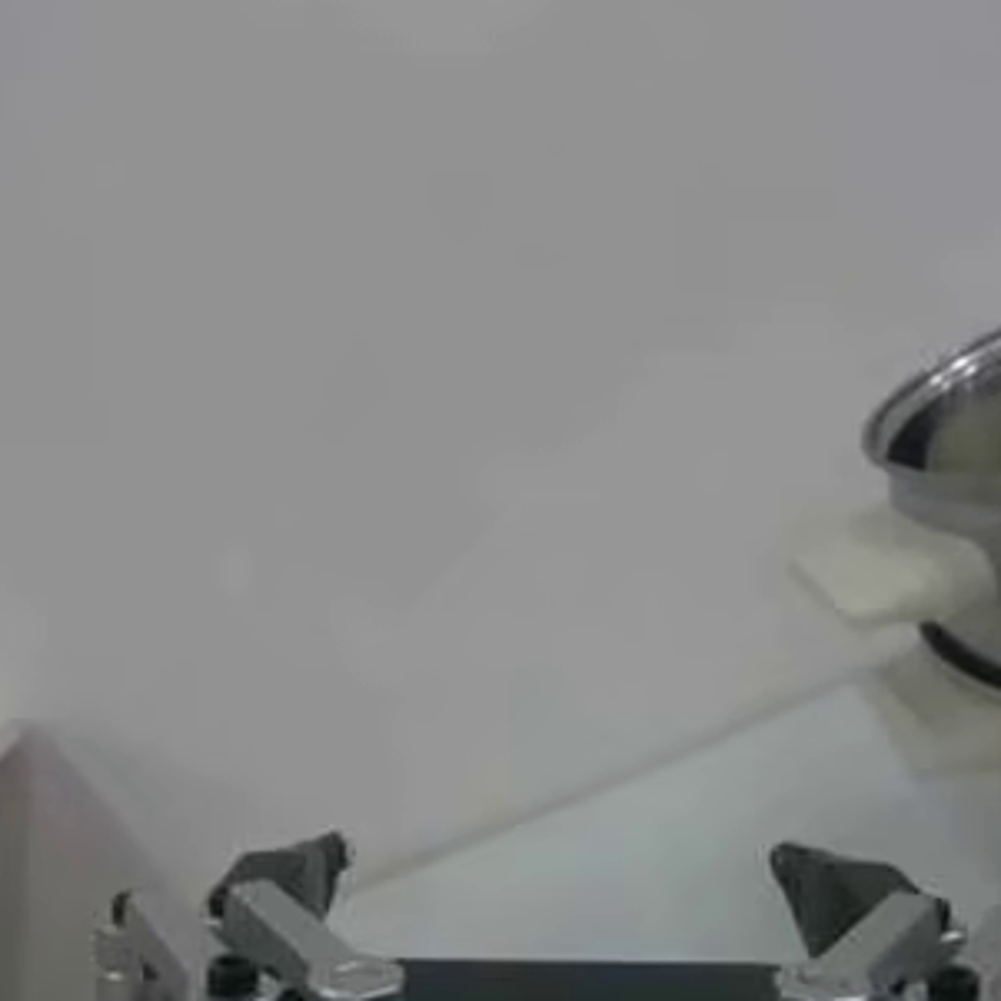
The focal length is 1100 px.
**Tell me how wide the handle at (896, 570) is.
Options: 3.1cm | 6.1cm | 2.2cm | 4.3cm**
4.3cm

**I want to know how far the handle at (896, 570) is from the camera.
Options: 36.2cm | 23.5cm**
36.2cm

